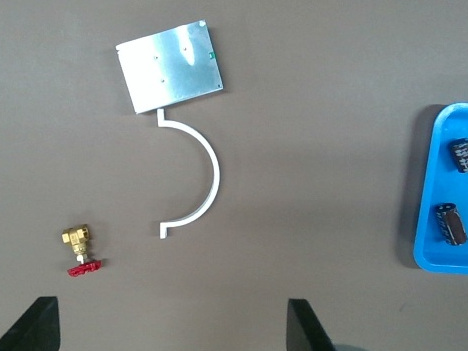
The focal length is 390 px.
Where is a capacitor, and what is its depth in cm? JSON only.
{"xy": [448, 218], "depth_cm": 58.9}
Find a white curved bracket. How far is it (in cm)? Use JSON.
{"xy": [164, 123], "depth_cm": 57.6}
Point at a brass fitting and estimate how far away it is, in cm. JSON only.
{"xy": [75, 236], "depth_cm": 60.0}
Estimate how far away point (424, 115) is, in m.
0.595
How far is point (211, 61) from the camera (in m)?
0.541
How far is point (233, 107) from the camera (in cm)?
59.1
